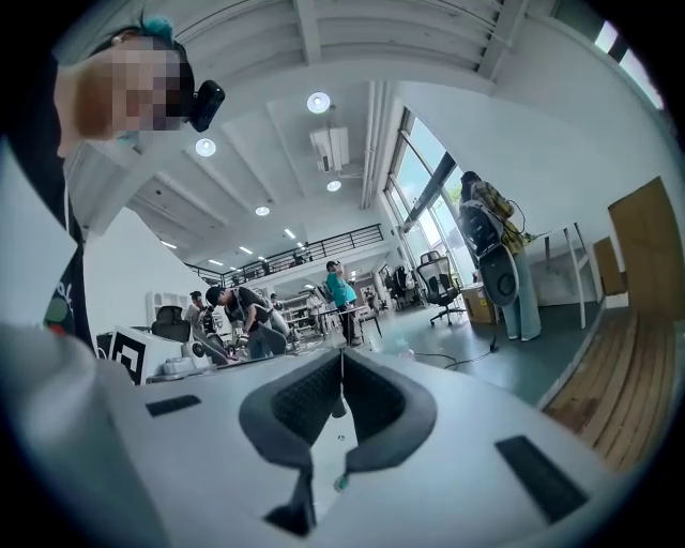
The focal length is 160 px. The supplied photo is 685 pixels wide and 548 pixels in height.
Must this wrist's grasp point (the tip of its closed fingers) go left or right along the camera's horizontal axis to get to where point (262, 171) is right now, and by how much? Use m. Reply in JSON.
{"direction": "left", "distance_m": 2.733}

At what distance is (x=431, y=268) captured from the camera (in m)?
2.250

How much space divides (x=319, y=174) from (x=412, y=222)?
12.434ft

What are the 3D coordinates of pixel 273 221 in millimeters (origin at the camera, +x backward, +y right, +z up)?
(-6486, -2954, 2166)

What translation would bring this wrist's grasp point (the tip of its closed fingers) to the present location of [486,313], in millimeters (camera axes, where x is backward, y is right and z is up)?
(-1347, 1668, -430)

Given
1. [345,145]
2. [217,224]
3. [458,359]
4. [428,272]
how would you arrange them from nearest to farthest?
[458,359] → [428,272] → [345,145] → [217,224]

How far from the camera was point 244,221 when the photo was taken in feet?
20.872

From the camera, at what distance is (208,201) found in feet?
15.852

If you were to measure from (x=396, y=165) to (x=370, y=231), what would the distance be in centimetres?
271.2

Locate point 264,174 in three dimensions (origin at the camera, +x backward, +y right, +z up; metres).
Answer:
(-4.882, -2.718, 3.399)

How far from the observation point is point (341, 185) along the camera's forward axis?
19.346 ft

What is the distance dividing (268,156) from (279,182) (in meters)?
1.187

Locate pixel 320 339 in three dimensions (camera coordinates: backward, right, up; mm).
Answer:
(-4091, -570, -1839)

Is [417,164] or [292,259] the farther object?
[292,259]

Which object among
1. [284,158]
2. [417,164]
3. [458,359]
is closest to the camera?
[458,359]

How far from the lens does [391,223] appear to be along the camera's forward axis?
17.048ft

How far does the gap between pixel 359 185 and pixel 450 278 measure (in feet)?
17.658

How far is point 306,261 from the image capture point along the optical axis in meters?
6.411

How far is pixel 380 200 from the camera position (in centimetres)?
550.2

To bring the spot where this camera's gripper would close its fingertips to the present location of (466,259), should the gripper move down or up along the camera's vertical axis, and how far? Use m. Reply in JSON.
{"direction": "up", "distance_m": 0.283}

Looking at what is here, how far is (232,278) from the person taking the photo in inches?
244.95

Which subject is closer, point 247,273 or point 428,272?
point 428,272

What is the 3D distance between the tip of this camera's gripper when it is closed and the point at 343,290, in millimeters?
2688

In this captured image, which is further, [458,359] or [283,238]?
[283,238]

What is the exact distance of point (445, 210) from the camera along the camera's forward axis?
2901mm

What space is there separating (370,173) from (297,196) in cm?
330.4

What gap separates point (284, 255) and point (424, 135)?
6.085 m
